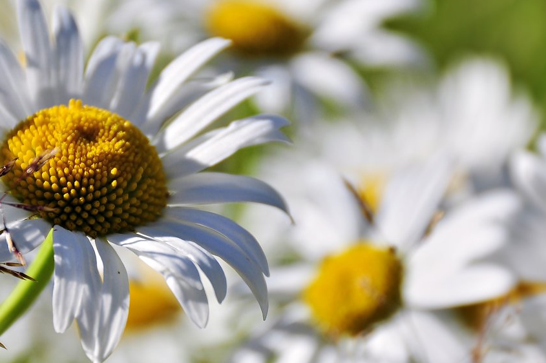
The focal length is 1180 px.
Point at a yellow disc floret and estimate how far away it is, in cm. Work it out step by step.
Position in the image: (85, 169)
Edge pixels: (4, 140), (166, 199)
Span in pixels = √((166 - 4)² + (199 - 140)²) = 172 px
Real span ≈ 1.8 cm
Depth = focal length × real span / span in pixels = 1180 × 1.8 / 172 = 12.3 cm
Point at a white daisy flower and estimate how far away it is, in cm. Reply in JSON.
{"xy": [78, 163], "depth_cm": 12.4}
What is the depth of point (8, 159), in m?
0.12
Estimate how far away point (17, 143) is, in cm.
12.6
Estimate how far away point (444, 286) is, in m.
0.16
